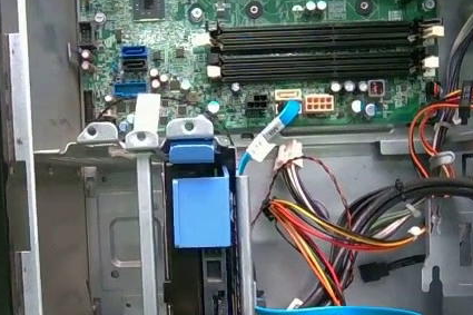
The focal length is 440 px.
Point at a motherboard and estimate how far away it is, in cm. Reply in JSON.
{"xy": [234, 20], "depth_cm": 29.8}
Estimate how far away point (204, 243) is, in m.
0.17
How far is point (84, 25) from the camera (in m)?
0.30
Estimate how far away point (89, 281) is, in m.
0.32
